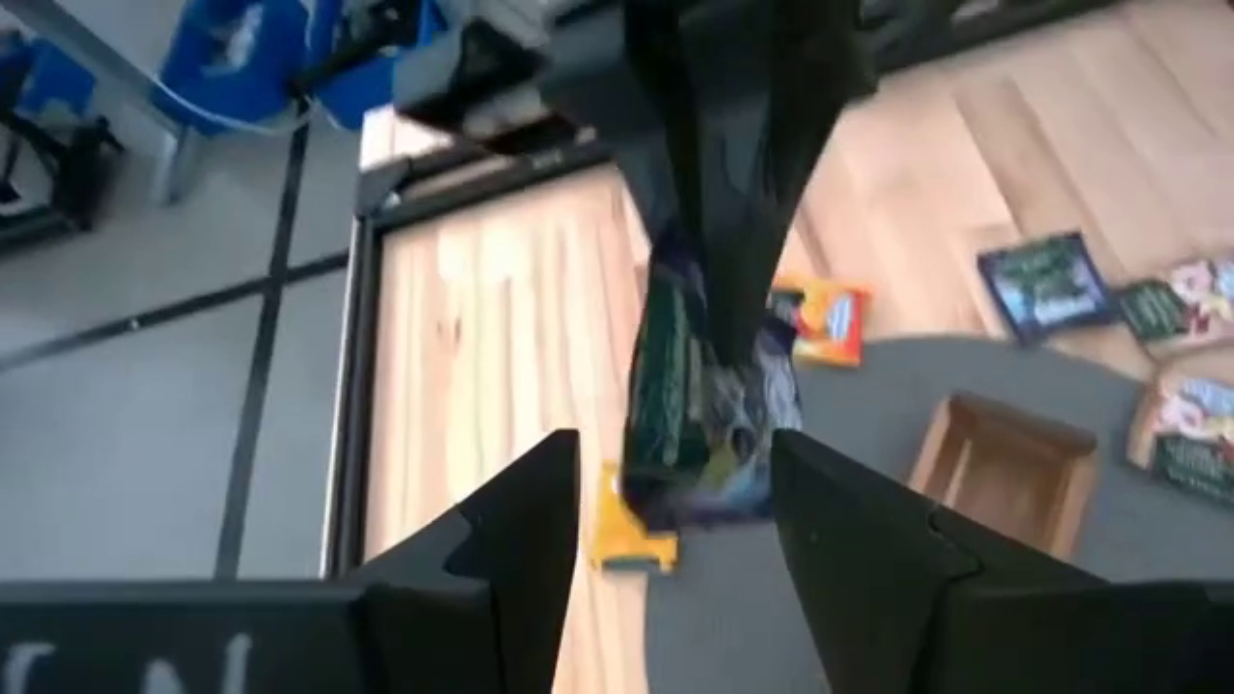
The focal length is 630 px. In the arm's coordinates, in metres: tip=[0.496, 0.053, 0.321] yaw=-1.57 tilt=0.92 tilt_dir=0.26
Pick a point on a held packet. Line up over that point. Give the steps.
Held packet: pixel (704, 394)
Spot straight below the gripper: (708, 499)
Gap right in the image ≈ 0.002 m
Gap up in the image ≈ 0.022 m
Image right, in the arm's axes = (cos(yaw), sin(yaw)) = (cos(-1.57), sin(-1.57)) = (0.001, -1.000)
Image up, in the arm's axes = (-sin(yaw), cos(yaw)) = (1.000, 0.001)
Move = gap right * image right + gap up * image up = 0.002 * (0.001, -1.000) + 0.022 * (1.000, 0.001) = (0.022, -0.002) m
Target = tip + move = (0.496, 0.053) + (0.022, -0.002) = (0.518, 0.051) m
Length of the move = sqrt(0.022^2 + (-0.002)^2) = 0.022 m
Lined up before the move (within 0.02 m)? 0.022 >= 0.02, so no
